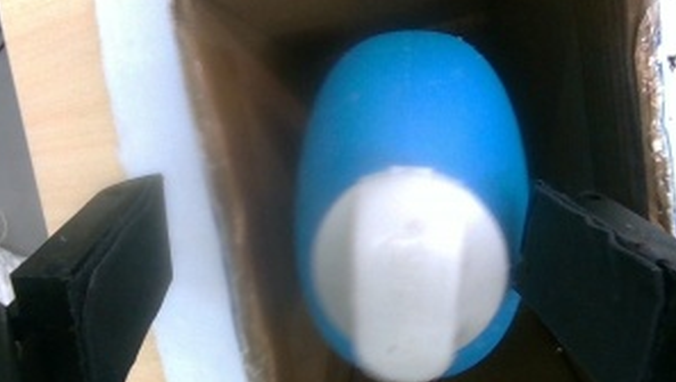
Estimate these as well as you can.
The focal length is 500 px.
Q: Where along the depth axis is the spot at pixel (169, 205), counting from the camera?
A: Seen from the camera, the spot at pixel (169, 205) lies at a depth of 30.2 centimeters.
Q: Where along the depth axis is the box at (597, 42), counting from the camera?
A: Seen from the camera, the box at (597, 42) lies at a depth of 11.8 centimeters.
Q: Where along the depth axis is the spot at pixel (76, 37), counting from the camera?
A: Seen from the camera, the spot at pixel (76, 37) lies at a depth of 31.1 centimeters.
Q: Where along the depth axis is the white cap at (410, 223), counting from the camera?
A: Seen from the camera, the white cap at (410, 223) lies at a depth of 7.9 centimeters.
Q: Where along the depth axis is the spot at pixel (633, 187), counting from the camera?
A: Seen from the camera, the spot at pixel (633, 187) lies at a depth of 11.1 centimeters.
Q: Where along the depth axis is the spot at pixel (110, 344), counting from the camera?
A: Seen from the camera, the spot at pixel (110, 344) lies at a depth of 7.4 centimeters.
